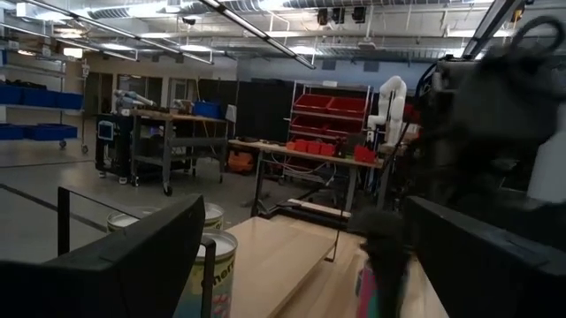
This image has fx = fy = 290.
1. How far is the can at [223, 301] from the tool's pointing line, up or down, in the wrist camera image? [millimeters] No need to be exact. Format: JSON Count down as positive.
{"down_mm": 180}
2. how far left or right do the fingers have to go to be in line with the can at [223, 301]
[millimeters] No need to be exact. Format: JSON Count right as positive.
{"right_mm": -74}
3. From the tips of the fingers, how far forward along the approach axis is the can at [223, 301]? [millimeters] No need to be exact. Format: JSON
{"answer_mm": 129}
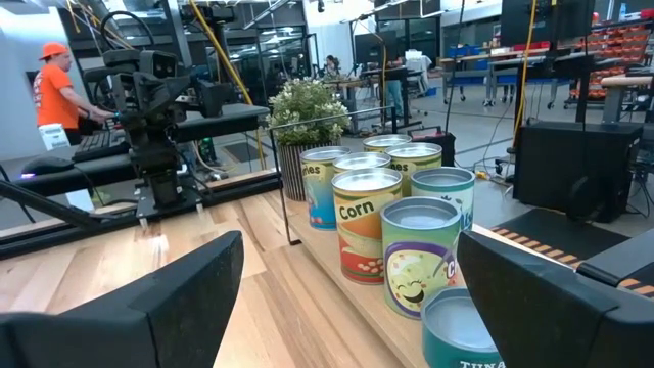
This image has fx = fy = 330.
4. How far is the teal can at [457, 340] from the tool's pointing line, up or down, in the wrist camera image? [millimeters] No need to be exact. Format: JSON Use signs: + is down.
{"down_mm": 120}
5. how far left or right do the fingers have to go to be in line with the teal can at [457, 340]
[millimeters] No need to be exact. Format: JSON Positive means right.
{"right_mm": 78}
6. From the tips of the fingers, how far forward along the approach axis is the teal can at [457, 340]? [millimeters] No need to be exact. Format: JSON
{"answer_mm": 75}
